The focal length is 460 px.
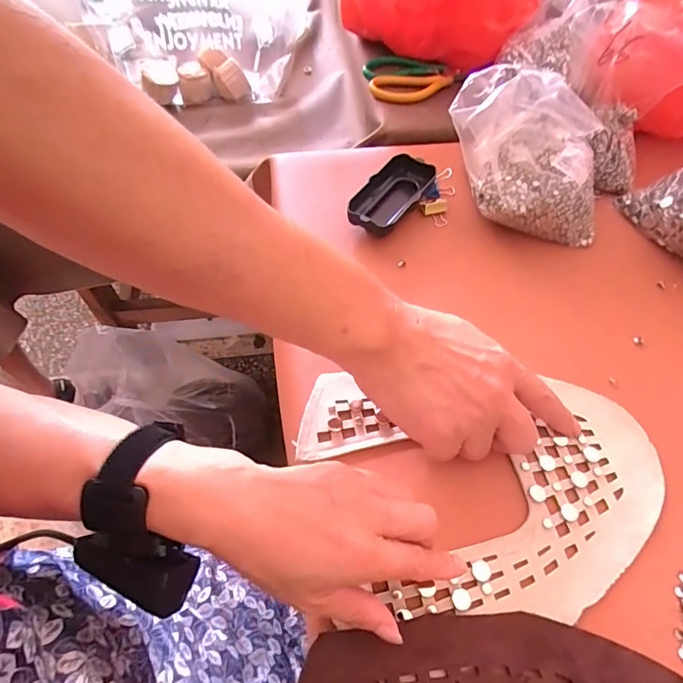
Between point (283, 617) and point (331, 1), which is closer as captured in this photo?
point (283, 617)

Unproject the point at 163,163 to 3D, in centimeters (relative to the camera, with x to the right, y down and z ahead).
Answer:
(-7.4, -7.4, 19.0)

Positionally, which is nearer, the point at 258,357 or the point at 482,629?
the point at 482,629

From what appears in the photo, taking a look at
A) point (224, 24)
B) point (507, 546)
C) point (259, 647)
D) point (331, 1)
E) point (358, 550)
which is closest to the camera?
point (358, 550)

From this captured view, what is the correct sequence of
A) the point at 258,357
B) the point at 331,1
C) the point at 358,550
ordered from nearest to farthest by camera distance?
the point at 358,550 → the point at 331,1 → the point at 258,357

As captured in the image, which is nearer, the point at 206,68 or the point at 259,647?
the point at 259,647

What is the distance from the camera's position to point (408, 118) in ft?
1.895

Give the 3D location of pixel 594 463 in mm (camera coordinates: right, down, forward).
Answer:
(183, 88, 331)

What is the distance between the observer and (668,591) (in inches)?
11.35

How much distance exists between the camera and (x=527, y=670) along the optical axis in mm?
261

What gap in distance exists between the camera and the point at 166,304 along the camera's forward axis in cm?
114.2

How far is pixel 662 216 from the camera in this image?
43.7 centimetres

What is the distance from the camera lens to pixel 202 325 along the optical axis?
50.26 inches

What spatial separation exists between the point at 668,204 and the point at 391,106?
34.5 cm

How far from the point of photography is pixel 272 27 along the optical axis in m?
0.726

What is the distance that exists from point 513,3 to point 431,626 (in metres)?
0.664

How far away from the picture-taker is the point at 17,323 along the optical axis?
0.684 metres

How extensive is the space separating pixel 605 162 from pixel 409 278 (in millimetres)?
251

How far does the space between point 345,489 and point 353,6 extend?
2.089 feet

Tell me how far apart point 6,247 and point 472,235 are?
2.122 feet

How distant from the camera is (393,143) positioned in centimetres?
57.6

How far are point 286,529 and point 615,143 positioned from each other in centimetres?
49.5

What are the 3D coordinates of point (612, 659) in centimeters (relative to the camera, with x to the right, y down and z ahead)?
(15.5, 18.2, 26.2)
